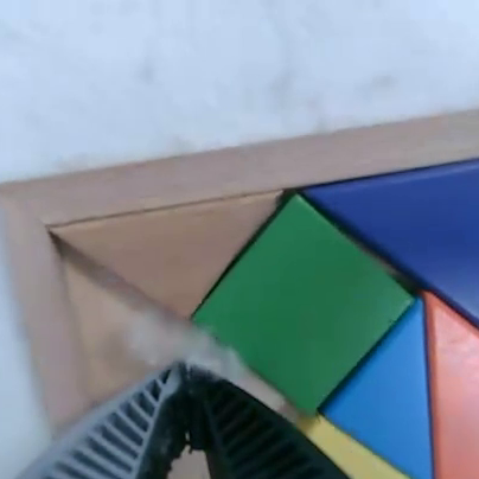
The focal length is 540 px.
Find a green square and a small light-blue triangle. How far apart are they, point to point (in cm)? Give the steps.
Green square: pixel (304, 304), depth ≈ 10.7 cm
Small light-blue triangle: pixel (387, 398), depth ≈ 11.4 cm
Difference in the image plane ≈ 2.7 cm
Depth difference = 11.4 − 10.7 = 0.7 cm
Straight-line distance = √(difference in the image plane² + depth difference²) = √(2.7² + 0.7²) = 2.8 cm
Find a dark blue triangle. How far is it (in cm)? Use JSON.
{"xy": [446, 224], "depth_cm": 10.4}
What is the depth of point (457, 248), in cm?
10.6
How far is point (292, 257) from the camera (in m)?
0.105
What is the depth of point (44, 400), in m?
0.114
